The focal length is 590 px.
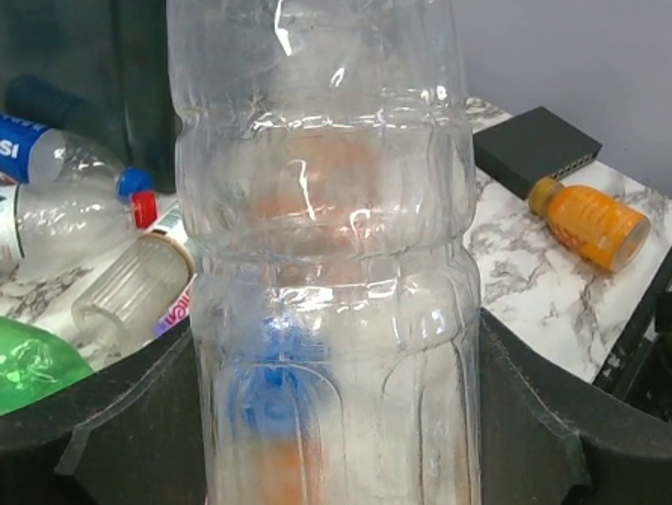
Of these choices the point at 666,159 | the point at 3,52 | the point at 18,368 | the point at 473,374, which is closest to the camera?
the point at 473,374

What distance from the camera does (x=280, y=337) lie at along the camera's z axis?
99 mm

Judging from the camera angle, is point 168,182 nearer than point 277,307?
No

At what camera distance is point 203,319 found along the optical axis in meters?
0.111

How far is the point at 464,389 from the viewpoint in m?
0.116

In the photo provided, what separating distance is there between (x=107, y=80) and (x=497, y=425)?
464 mm

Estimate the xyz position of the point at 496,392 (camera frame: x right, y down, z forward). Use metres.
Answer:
(0.031, 0.027, 0.112)

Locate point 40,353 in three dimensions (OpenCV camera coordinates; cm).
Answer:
(-18.7, 6.4, 38.6)

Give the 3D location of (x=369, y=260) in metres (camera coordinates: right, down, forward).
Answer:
(0.006, 0.001, 0.101)

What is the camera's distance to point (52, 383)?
381 mm

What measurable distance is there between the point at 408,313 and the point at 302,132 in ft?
0.118

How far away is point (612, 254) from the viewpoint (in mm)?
558

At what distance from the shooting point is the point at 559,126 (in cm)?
73.9

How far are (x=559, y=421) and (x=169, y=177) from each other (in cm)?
52.6

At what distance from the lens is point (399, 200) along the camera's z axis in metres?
0.102

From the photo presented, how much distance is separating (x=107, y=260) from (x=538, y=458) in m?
0.483

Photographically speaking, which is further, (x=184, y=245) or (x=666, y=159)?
(x=666, y=159)

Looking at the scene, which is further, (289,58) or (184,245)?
(184,245)

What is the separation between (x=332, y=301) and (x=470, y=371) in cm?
3.6

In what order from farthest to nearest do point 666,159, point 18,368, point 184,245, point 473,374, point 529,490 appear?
1. point 666,159
2. point 184,245
3. point 18,368
4. point 473,374
5. point 529,490

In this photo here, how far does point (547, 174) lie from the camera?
657 mm

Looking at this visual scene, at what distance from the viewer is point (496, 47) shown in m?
0.793

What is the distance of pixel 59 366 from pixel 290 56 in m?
0.353
